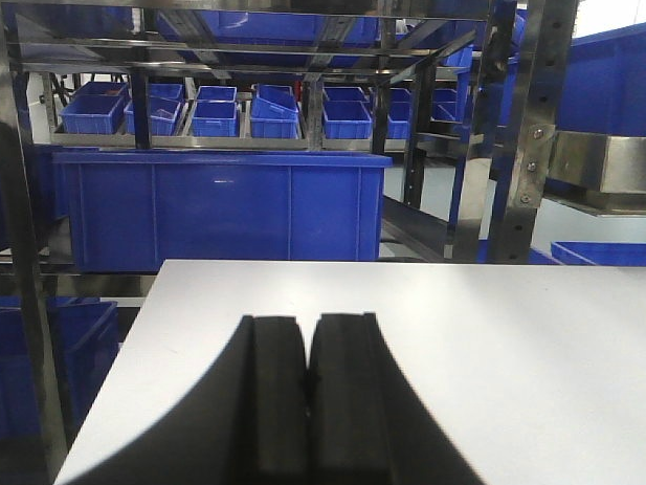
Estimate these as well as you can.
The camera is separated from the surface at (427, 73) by 129.0 centimetres.
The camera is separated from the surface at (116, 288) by 74.8 centimetres.
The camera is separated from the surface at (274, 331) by 10.6 centimetres.
